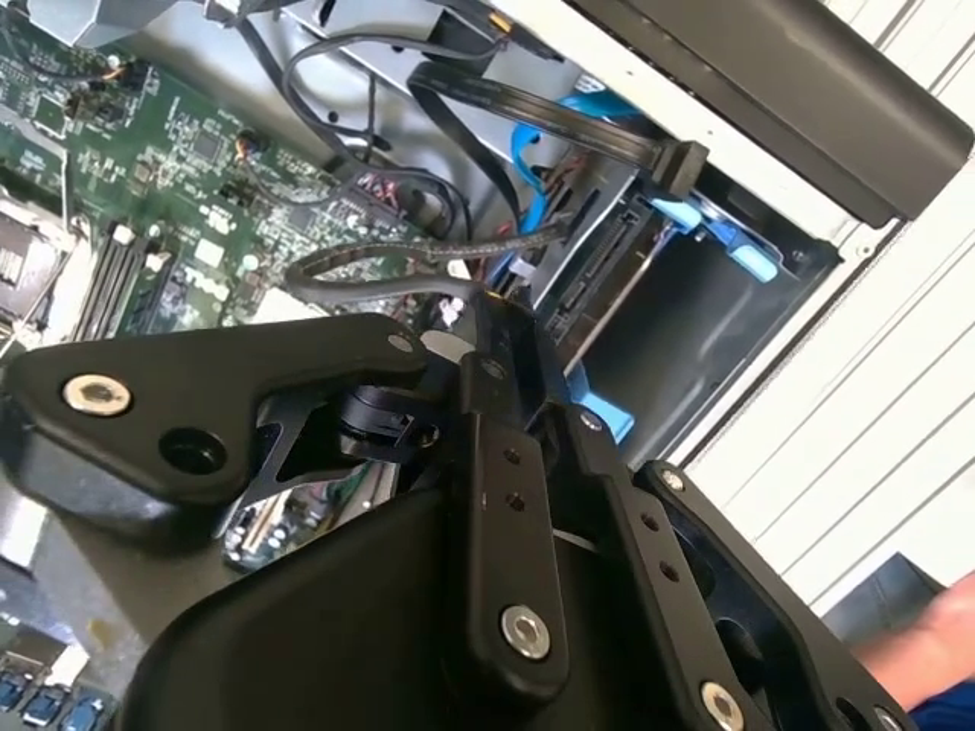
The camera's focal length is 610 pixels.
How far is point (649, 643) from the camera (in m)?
0.075
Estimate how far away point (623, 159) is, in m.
0.152
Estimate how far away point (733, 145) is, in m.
0.168
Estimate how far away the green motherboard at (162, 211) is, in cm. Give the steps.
True span ≈ 12.3 cm
Endpoints: (110, 299), (224, 108)
Span in the image = sqrt((224 - 110)^2 + (299 - 108)^2) = 222 px
Distance = focal length * true span / span in the image = 610 * 12.3 / 222 = 33.8 cm
